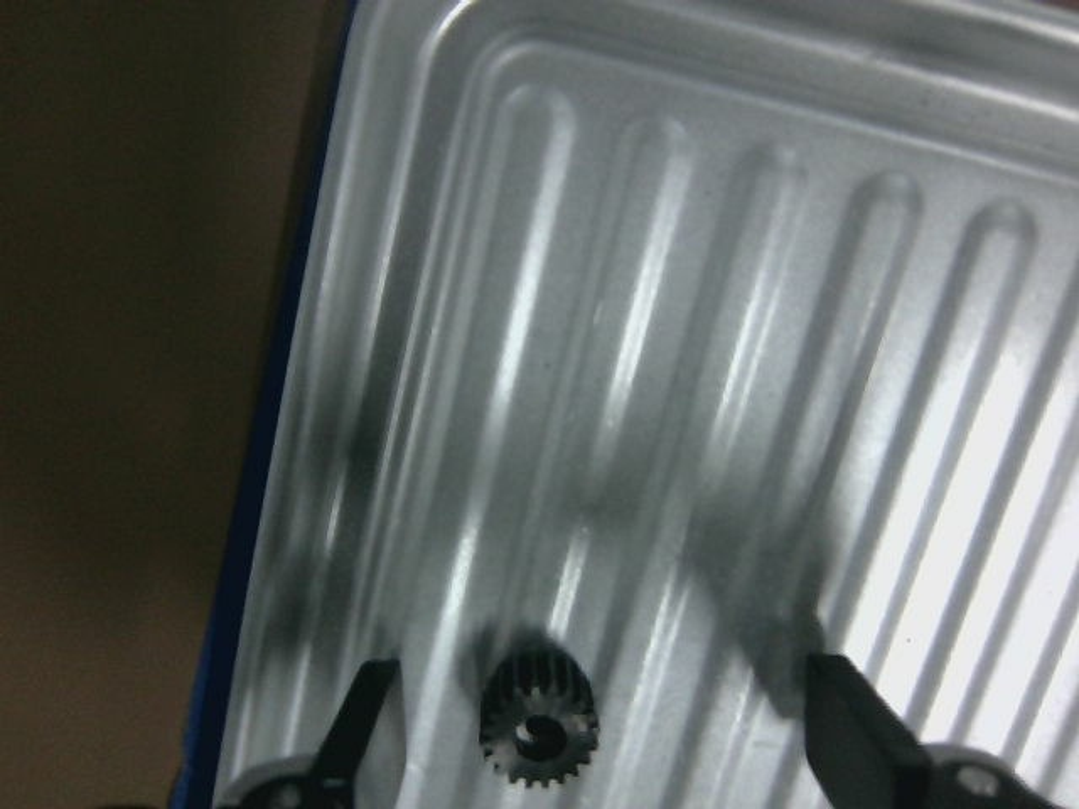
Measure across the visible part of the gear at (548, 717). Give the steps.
Actual size ≈ 2.1 cm
Edge pixels: (481, 717), (595, 717)
Size in the image = 595 − 481 = 114 px
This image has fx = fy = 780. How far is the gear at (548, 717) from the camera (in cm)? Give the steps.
Distance = focal length × actual size / size in the image = 780 × 2.1 / 114 = 14.4 cm
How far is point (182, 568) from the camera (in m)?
0.149
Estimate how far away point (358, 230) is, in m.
0.132
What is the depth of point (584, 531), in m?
0.144
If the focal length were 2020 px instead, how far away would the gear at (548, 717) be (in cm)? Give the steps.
Distance = focal length × actual size / size in the image = 2020 × 2.1 / 114 = 37.2 cm
